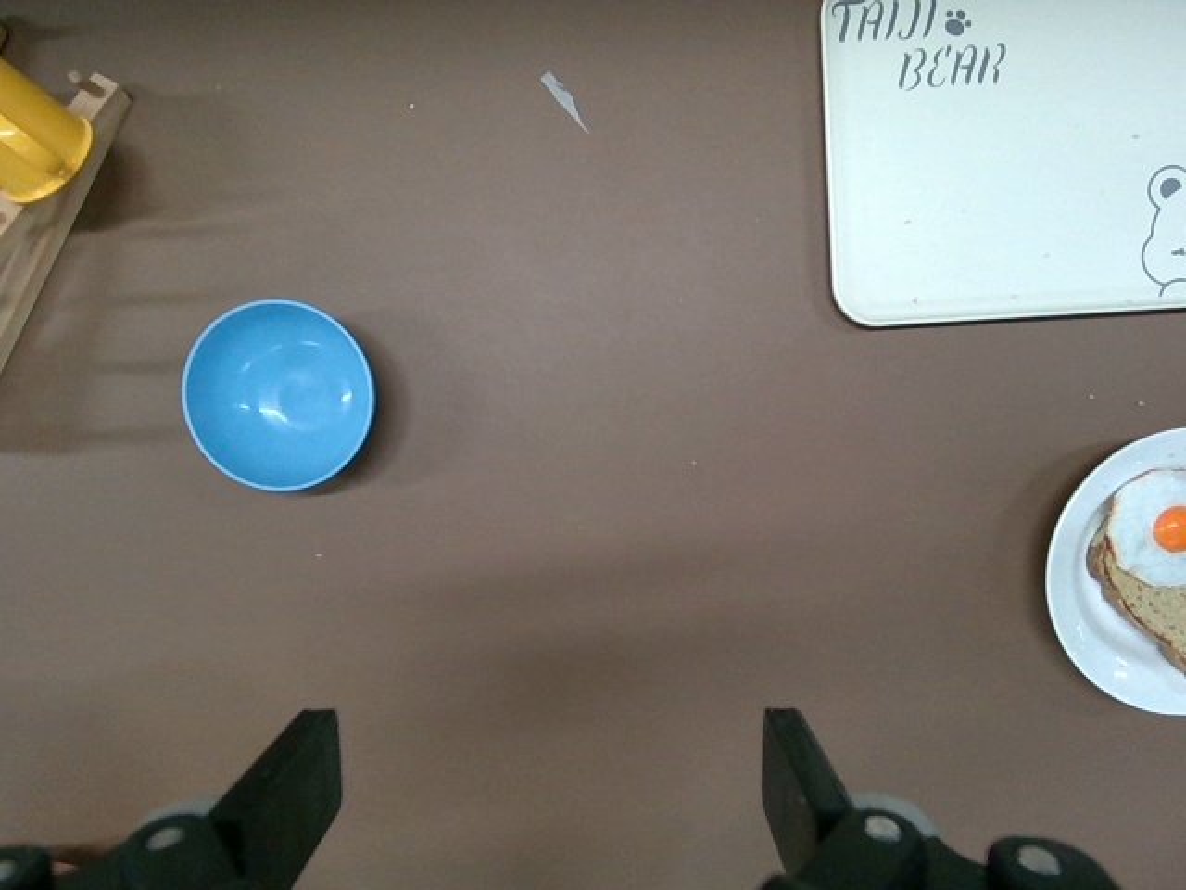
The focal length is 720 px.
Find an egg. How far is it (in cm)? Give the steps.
Location: (1146, 518)
Opposite edges: (1145, 473), (1145, 581)
Span in pixels = 581 - 473 = 108 px
Physical span ≈ 8.3 cm
Depth = focal length × physical span / span in pixels = 720 × 8.3 / 108 = 55.3 cm
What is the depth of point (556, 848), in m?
0.578
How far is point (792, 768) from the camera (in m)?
0.124
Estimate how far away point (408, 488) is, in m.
0.559
